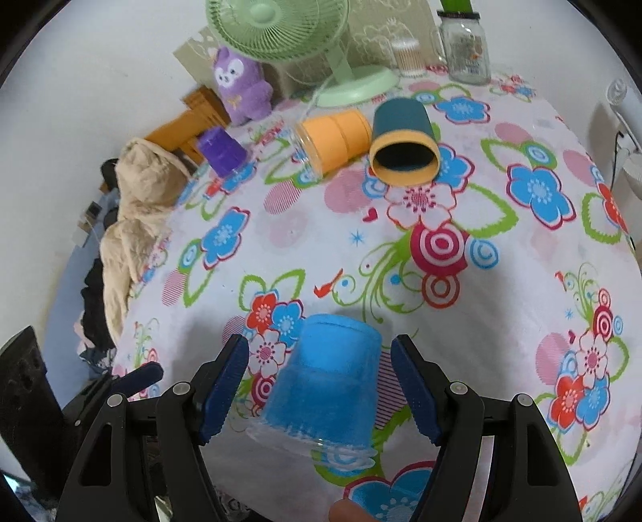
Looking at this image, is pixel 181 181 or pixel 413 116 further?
pixel 181 181

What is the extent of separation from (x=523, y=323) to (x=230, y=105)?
626 millimetres

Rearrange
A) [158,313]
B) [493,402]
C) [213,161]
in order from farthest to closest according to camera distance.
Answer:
[213,161] → [158,313] → [493,402]

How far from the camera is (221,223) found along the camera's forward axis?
0.323 m

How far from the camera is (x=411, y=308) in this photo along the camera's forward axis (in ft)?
0.562

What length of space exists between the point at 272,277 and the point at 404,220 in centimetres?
13.5

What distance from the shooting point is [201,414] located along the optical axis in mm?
64

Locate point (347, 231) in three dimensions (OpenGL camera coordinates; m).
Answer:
(0.027, 0.040, -0.226)

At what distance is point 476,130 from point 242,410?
1.291ft

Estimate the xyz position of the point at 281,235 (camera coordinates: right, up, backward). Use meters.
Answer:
(-0.039, 0.042, -0.259)

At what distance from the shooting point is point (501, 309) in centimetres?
14.0

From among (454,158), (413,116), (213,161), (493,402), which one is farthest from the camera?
(213,161)

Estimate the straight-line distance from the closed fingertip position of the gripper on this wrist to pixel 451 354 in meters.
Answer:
0.092

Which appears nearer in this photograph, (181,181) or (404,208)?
(404,208)

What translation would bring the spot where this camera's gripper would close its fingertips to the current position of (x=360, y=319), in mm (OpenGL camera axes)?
(31, 3, -55)

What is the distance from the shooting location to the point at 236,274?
26.3 centimetres

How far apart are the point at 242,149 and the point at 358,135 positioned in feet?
0.744

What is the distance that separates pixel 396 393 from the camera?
0.149 metres

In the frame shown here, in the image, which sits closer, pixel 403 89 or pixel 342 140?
pixel 342 140

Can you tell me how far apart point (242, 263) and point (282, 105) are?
1.382 feet

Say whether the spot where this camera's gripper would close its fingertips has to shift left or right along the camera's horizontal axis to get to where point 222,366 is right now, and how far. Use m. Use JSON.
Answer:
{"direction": "left", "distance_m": 0.039}

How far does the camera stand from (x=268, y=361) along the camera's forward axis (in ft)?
0.653

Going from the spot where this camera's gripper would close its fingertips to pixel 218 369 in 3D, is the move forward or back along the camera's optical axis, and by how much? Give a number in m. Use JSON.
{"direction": "back", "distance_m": 0.044}

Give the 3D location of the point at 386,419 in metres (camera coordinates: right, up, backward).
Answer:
(0.046, -0.098, -0.143)

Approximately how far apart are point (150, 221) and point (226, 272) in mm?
553

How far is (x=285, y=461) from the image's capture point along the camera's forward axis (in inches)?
5.99

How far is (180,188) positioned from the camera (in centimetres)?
72.4
